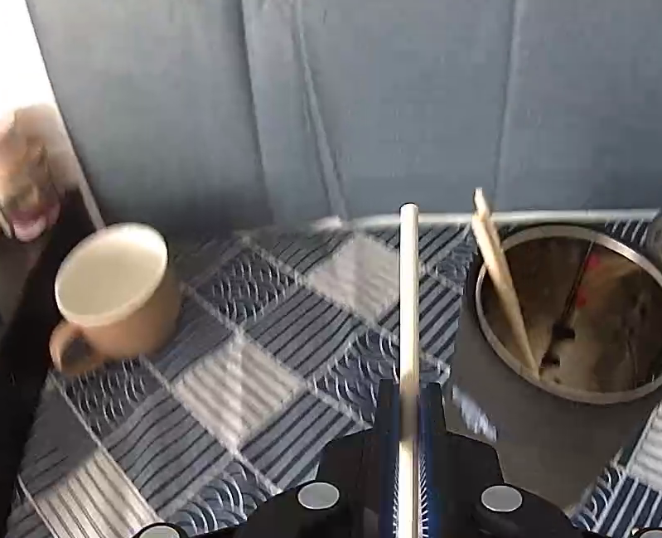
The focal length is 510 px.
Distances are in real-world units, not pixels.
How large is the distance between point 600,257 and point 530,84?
0.647ft

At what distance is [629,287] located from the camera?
0.225m

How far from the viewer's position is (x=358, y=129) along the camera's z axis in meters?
0.407

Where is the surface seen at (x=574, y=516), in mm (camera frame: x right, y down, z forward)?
(152, 161, 274)

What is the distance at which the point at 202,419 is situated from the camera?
1.153 ft

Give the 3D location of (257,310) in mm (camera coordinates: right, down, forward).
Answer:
(-62, 34, 420)

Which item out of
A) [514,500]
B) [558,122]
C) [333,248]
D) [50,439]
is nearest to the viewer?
[514,500]

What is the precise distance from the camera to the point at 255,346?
394 mm

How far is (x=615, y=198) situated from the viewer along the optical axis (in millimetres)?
446

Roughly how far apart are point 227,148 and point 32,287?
0.673ft

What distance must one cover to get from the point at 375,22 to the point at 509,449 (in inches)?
11.61

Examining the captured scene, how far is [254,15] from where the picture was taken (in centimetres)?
33.9

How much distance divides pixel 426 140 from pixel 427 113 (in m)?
0.026

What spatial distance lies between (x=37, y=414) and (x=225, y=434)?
0.168 meters

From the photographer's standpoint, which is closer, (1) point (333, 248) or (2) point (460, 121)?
(2) point (460, 121)

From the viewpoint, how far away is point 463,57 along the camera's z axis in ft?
1.162

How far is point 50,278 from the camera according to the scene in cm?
40.2

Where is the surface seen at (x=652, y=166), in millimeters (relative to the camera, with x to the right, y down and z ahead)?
(305, -101, 412)

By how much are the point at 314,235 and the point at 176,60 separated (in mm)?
205

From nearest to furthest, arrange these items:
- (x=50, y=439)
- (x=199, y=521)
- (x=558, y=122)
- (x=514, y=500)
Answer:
(x=514, y=500) < (x=199, y=521) < (x=50, y=439) < (x=558, y=122)

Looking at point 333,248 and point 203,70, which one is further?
point 333,248

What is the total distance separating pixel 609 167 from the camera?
41.8cm

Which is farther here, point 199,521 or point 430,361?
point 430,361
